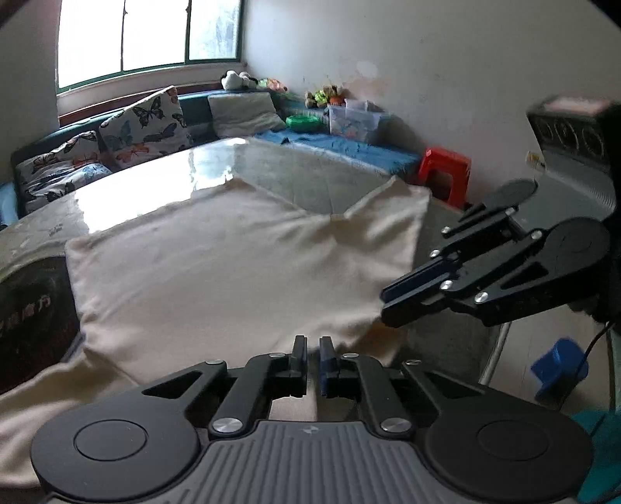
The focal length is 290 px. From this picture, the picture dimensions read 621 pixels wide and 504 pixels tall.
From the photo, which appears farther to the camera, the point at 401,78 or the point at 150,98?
the point at 401,78

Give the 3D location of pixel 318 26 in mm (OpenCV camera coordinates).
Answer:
(62, -2218, 1870)

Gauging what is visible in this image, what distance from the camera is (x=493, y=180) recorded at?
1.670 meters

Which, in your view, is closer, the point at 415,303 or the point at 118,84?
the point at 415,303

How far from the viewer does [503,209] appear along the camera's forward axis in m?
0.167

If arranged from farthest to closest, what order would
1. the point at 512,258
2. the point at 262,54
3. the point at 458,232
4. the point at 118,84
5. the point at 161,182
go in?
the point at 262,54, the point at 118,84, the point at 161,182, the point at 458,232, the point at 512,258

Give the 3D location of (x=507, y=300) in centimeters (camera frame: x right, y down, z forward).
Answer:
(9.8, 1.4, 12.0)

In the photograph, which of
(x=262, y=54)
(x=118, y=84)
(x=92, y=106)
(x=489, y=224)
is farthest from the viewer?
(x=262, y=54)

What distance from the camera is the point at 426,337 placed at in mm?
223

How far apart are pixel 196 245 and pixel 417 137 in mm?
2109

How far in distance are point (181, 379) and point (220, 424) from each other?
2.9cm

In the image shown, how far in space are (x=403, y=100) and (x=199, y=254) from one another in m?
2.175

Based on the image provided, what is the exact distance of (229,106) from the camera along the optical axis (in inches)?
77.15

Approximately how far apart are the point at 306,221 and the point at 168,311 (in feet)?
0.611

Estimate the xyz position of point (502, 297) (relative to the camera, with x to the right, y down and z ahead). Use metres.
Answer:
(0.095, 0.012, 0.121)

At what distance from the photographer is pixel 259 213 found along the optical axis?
35.8 centimetres

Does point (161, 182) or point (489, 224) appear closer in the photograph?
point (489, 224)

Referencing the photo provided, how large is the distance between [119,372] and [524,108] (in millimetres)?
2231

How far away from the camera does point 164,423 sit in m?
0.054

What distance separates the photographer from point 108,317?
0.667 ft

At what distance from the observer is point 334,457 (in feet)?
0.167

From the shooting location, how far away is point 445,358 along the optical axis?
205 mm

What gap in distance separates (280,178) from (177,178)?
0.620 feet
